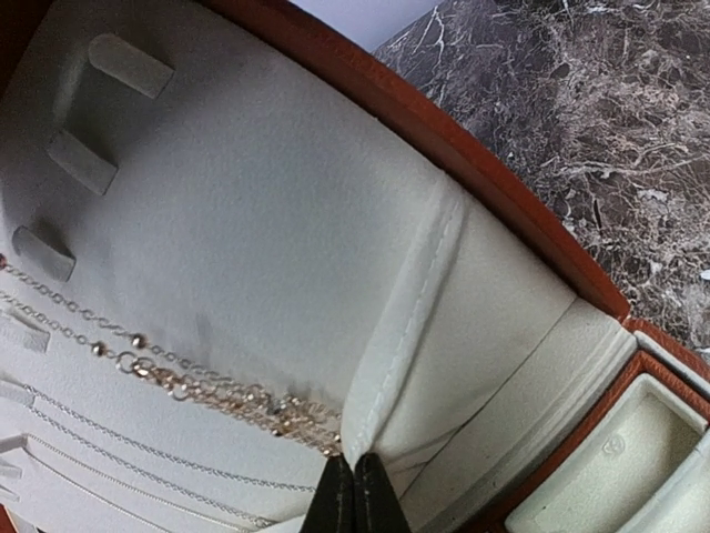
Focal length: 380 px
gripper to the pocket hem @ 416,300 move?? left right up down fwd back
(Unit: mm) A rough figure will do.
=> 14 right, 43 up and 16 forward
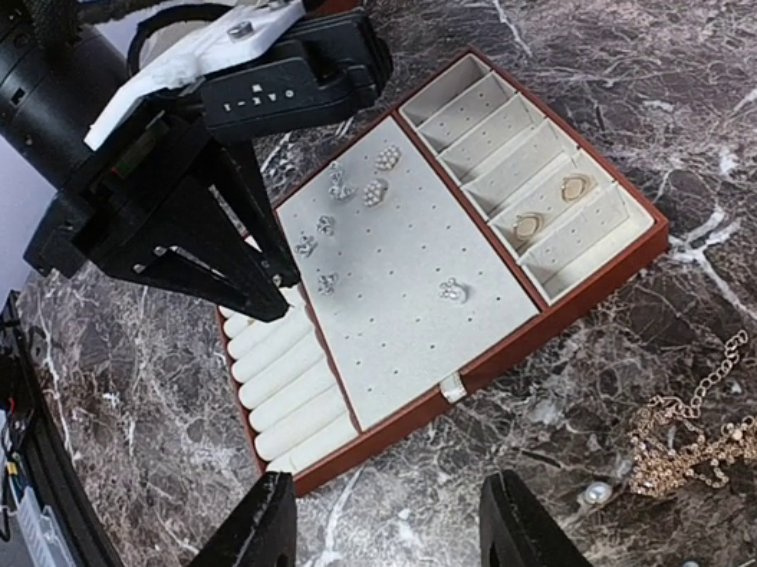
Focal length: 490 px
gripper to the loose pearl @ 598,493 move?? left right up down fwd back
(Unit: mm) A rough figure will do.
=> 77 right, 61 down and 38 forward
